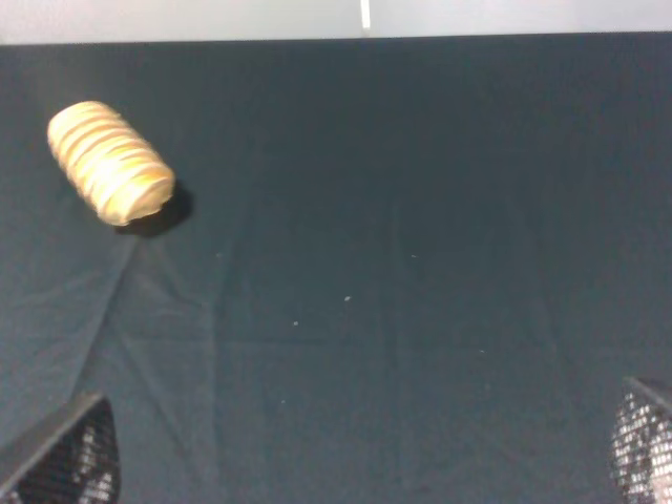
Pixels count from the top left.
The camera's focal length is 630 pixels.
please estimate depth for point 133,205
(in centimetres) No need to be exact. 49
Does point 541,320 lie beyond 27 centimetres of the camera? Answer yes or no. yes
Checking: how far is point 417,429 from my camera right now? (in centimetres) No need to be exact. 38
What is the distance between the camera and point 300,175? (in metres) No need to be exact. 0.53
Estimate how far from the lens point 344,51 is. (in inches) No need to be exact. 26
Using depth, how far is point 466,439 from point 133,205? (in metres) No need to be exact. 0.30
